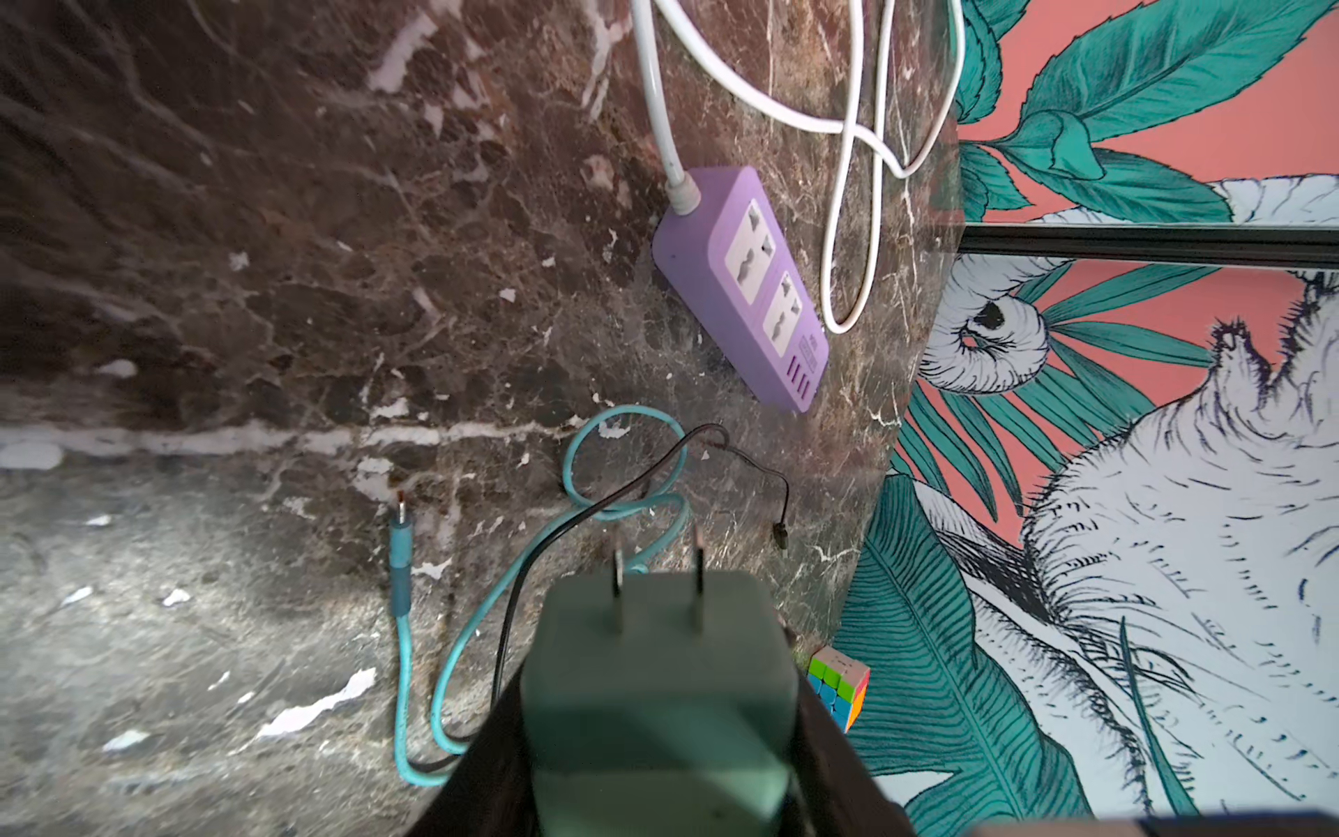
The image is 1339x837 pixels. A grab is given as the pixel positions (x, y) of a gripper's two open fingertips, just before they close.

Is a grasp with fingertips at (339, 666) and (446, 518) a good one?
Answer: No

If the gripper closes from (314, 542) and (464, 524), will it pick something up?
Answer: Yes

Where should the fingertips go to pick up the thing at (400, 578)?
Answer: [[312, 642], [467, 573]]

